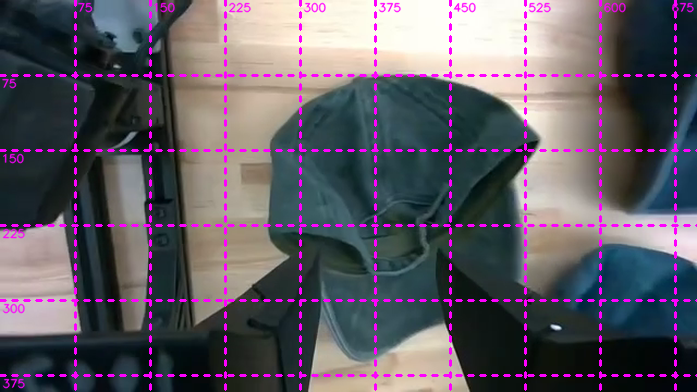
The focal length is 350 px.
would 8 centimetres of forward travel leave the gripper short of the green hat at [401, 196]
yes
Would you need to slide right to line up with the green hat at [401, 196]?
yes
